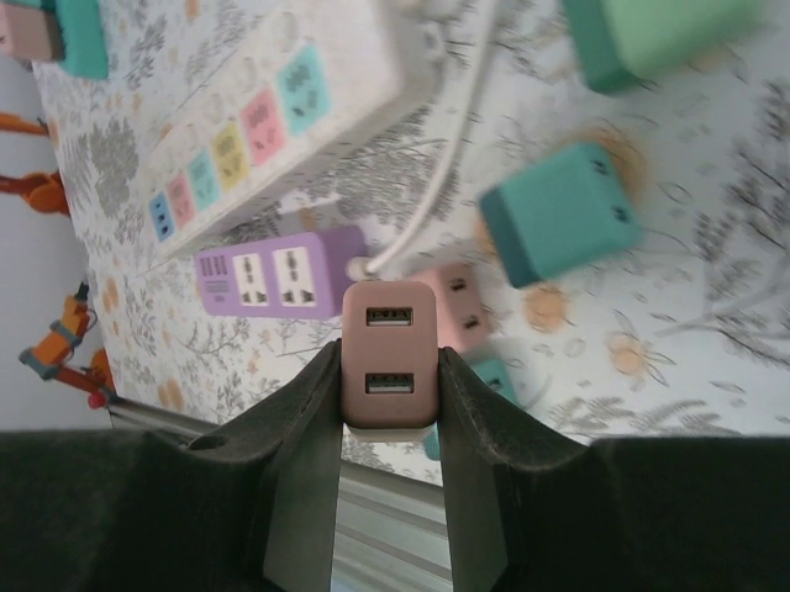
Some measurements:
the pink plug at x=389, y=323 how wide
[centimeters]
2.5 cm
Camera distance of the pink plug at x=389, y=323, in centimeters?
13.1 cm
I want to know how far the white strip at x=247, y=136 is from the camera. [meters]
0.281 m
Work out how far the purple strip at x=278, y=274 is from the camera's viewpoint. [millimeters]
289 mm
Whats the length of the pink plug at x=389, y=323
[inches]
1.5 in
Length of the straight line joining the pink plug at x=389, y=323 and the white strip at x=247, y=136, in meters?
0.199 m
